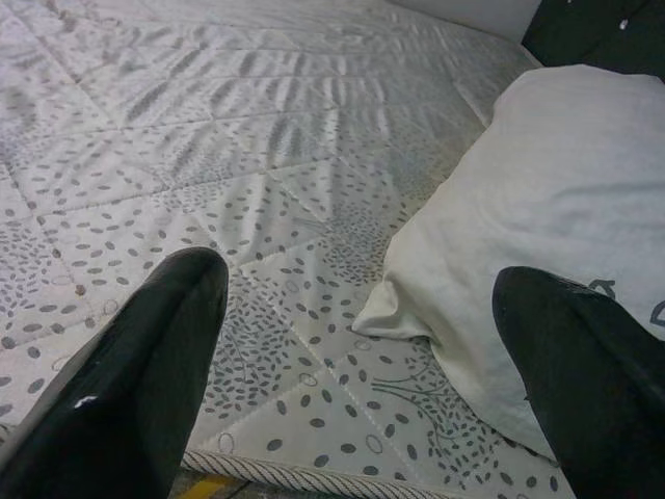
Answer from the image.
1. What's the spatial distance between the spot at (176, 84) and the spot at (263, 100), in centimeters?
10.4 centimetres.
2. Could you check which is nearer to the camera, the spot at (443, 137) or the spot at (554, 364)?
The spot at (554, 364).
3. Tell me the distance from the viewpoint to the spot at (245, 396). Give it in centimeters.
24.5 centimetres.
